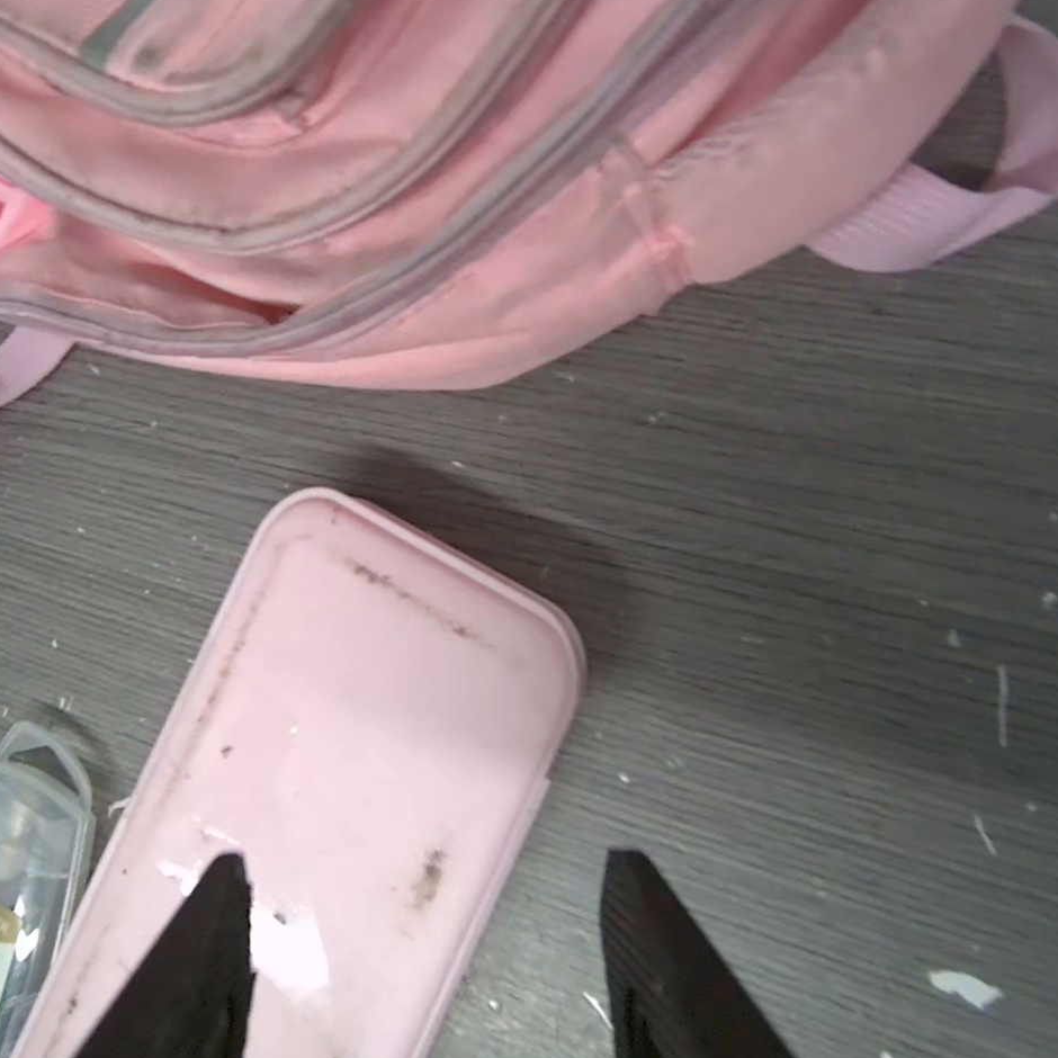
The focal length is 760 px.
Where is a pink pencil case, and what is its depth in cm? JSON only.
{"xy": [385, 683], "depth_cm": 17.5}
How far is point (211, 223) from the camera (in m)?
0.174
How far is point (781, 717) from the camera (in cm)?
17.9
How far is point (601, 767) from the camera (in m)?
0.188
